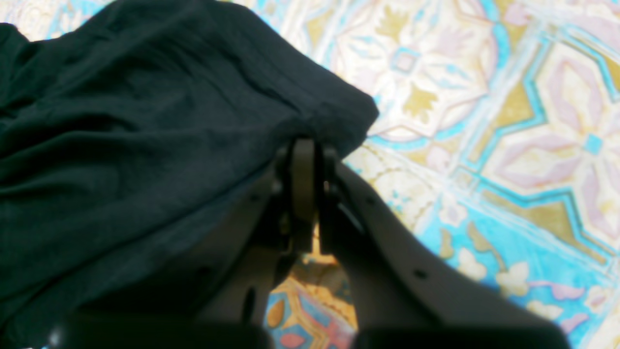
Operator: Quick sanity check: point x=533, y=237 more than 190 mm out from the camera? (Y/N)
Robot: N
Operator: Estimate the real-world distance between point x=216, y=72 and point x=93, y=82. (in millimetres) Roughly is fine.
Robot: 86 mm
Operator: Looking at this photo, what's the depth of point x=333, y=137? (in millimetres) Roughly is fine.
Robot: 126 mm
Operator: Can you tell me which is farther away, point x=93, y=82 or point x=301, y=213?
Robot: Point x=93, y=82
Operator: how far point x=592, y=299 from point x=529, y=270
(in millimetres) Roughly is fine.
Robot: 25 mm
